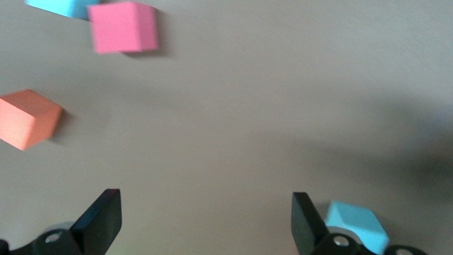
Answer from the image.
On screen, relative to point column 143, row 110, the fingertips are lower.
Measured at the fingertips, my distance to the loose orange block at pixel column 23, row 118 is 36.8 centimeters.
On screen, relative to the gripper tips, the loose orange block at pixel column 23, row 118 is higher.
